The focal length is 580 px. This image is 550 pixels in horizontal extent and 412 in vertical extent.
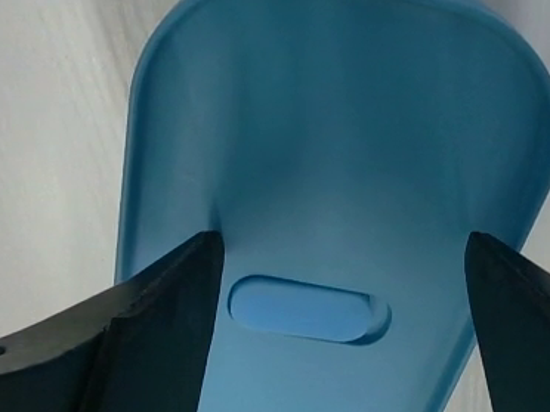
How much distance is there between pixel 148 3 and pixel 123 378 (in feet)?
0.381

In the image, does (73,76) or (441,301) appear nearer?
(441,301)

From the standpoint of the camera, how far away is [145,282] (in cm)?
11.3

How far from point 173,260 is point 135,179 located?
0.095 feet

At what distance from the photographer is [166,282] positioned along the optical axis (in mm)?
113

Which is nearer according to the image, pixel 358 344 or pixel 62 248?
pixel 358 344

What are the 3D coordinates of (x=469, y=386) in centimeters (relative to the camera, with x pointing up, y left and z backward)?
(-7.7, -8.3, -24.3)

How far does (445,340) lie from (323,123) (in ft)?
0.255

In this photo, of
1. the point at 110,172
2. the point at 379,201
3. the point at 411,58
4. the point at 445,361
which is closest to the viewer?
the point at 411,58

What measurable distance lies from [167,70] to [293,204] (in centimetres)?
4.4

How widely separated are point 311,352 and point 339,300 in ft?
0.070

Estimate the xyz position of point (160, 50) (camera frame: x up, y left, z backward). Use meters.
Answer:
(0.034, 0.025, -0.127)

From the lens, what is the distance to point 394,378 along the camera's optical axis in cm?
17.7

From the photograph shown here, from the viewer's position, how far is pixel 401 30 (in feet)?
0.392

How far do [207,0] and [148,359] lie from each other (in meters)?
0.072

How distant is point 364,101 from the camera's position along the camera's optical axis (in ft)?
0.425

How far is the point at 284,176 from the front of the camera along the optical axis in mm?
143

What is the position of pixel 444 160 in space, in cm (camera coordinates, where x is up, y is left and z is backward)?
(1.1, -4.1, -13.5)

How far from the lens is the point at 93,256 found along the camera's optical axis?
0.722ft

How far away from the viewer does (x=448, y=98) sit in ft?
0.415

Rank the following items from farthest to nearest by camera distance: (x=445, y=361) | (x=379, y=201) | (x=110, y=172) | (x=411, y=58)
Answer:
(x=110, y=172) → (x=445, y=361) → (x=379, y=201) → (x=411, y=58)

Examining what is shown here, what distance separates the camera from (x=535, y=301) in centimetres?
9.4

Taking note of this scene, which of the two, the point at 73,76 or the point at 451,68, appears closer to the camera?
the point at 451,68
